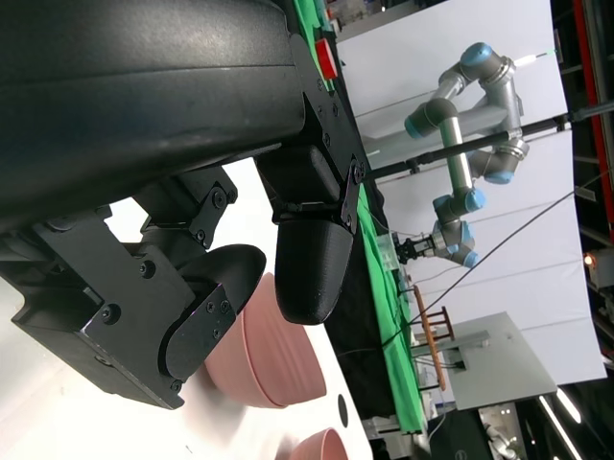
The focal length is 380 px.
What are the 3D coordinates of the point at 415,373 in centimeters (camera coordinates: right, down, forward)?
(38.3, 53.1, 140.1)

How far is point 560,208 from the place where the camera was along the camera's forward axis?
2.057 meters

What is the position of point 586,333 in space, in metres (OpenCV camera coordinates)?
(1.634, 0.616, 2.242)

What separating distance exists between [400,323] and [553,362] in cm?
164.3

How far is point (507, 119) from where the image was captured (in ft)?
5.508

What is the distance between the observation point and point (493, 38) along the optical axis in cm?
179.4

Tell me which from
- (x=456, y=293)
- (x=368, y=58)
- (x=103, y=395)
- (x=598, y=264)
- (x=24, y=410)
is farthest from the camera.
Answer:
(x=598, y=264)

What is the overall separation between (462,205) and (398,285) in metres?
0.386

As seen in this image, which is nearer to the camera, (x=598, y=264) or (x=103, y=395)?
(x=103, y=395)

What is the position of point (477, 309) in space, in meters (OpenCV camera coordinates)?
(0.994, 0.478, 2.281)

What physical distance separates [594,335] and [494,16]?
189.4 centimetres

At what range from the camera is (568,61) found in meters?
3.755

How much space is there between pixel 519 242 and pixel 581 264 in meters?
0.375

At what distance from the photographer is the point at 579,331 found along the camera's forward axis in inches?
88.32

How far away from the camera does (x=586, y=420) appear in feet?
12.514

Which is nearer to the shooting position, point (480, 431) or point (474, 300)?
point (480, 431)

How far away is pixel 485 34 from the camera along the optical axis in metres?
1.791

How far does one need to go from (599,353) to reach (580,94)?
112.68 inches

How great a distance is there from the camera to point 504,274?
2204mm

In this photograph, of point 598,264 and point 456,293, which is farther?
point 598,264

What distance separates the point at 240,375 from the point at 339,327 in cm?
82.6

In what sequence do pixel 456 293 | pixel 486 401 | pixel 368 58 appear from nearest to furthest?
1. pixel 486 401
2. pixel 368 58
3. pixel 456 293

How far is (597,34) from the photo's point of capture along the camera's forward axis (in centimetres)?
318.5
